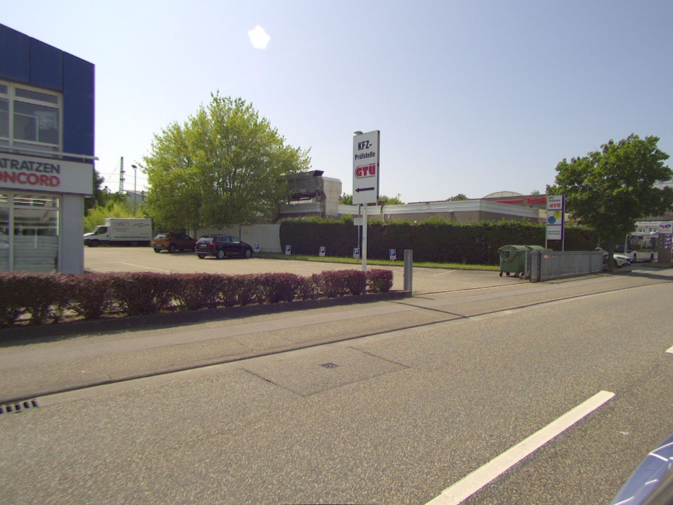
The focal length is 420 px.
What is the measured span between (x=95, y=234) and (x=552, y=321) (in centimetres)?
4321

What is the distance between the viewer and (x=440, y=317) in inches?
349

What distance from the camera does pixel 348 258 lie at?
29803mm

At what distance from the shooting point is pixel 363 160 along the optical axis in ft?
36.5

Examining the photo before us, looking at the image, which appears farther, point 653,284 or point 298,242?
point 298,242

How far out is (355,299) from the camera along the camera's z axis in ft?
33.5

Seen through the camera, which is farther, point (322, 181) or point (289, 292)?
point (322, 181)

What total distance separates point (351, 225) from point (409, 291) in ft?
62.3

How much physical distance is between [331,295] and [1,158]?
9.75m

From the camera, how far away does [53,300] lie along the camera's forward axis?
6149 millimetres

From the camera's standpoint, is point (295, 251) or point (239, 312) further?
point (295, 251)

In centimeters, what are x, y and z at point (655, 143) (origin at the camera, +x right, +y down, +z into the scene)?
(1885, -623, 2509)

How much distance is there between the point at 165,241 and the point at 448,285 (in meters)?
24.3

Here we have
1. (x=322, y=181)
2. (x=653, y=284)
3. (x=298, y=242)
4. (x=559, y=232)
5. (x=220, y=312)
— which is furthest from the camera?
(x=322, y=181)

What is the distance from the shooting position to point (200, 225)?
31.2 m

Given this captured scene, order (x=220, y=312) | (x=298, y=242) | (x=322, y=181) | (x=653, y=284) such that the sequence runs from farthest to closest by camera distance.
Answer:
(x=322, y=181), (x=298, y=242), (x=653, y=284), (x=220, y=312)

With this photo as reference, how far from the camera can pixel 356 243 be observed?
99.3 feet

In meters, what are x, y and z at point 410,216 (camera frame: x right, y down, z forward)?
(6.16, -2.91, 34.87)

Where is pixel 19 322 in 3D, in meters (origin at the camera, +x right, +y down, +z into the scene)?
(-4.67, 0.99, 6.07)

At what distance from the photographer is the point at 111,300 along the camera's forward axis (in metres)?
6.86

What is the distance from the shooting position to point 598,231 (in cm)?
2541

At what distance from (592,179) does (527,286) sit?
13063 mm

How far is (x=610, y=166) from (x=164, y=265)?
25593mm
